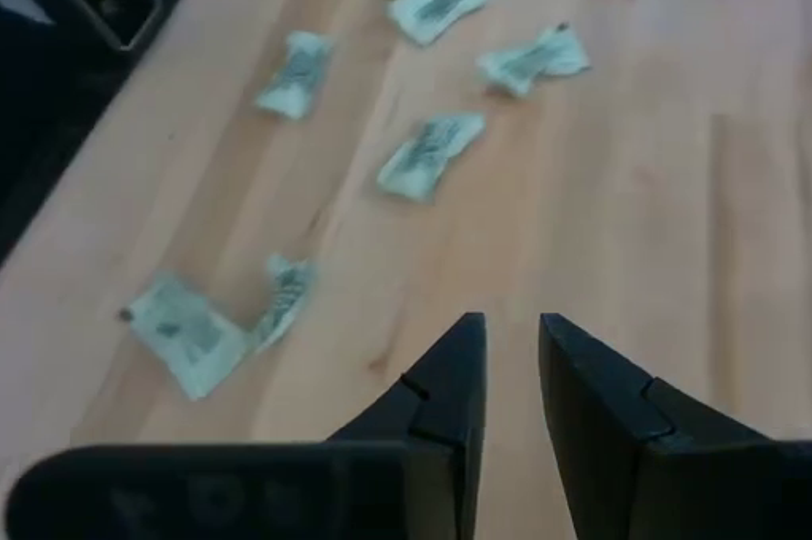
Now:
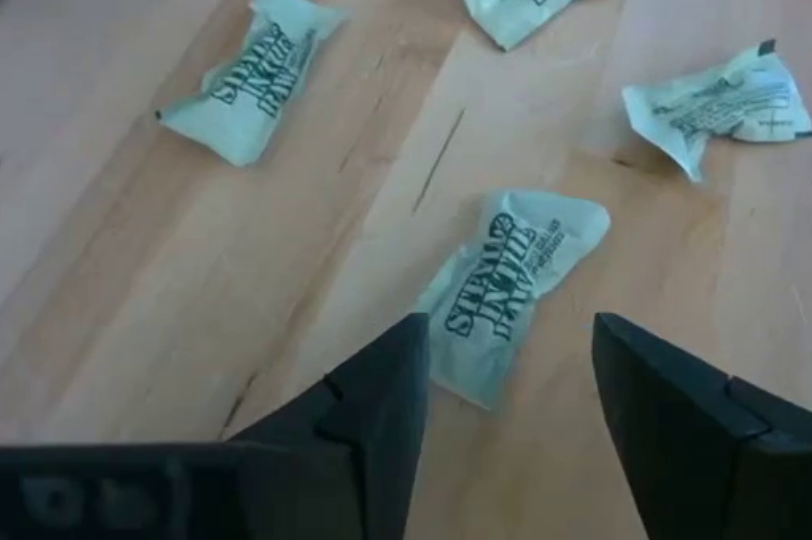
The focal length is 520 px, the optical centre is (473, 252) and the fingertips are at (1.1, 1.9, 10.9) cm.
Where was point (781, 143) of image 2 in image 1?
[570, 76]
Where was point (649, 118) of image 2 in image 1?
[498, 70]
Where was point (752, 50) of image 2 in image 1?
[554, 28]
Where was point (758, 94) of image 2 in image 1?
[558, 50]
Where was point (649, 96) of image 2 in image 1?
[499, 59]
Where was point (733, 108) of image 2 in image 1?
[544, 60]
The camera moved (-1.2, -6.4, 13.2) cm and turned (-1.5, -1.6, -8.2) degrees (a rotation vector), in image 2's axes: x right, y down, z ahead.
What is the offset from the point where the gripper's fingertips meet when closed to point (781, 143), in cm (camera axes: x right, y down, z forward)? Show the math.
Same point in image 1: (570, 76)
Lens distortion: small
Without the rotation = (570, 76) rotated by (1.5, 1.6, 8.2) degrees = (612, 77)
Shift in x = 612 - 781 = -169 px
Pixels from centre = 612 - 473 = 139 px
Depth = (focal length * move right - pixels from centre * move ahead) / shift = (520 * (-1.2) - 139 * 13.2) / (-169) = (-624 - 1834.8) / (-169) = -2458.8 / (-169) = 14.5 cm
Right of the camera = (x - centre x) * depth / focal length = (781 - 473) * 14.5 / 520 = 8.6 cm
Down from the camera = (y - centre y) * depth / focal length = (143 - 252) * 14.5 / 520 = -3.0 cm
From the fingertips = (right, down, depth) - fingertips = (8.6, -3.0, 14.5) - (1.1, 1.9, 10.9) = (7.5, -4.9, 3.6) cm
Between the fingers? no
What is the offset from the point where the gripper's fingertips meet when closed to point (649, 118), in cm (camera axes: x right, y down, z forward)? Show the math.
Same point in image 1: (498, 70)
Lens distortion: small
Without the rotation = (498, 70) rotated by (1.5, 1.6, 8.2) degrees = (540, 61)
Shift in x = 540 - 649 = -109 px
Pixels from centre = 540 - 473 = 67 px
Depth = (focal length * move right - pixels from centre * move ahead) / shift = (520 * (-1.2) - 67 * 13.2) / (-109) = (-624 - 884.4) / (-109) = -1508.4 / (-109) = 13.8 cm
Right of the camera = (x - centre x) * depth / focal length = (649 - 473) * 13.8 / 520 = 4.7 cm
Down from the camera = (y - centre y) * depth / focal length = (118 - 252) * 13.8 / 520 = -3.6 cm
From the fingertips = (right, down, depth) - fingertips = (4.7, -3.6, 13.8) - (1.1, 1.9, 10.9) = (3.6, -5.5, 2.9) cm
Between the fingers? no
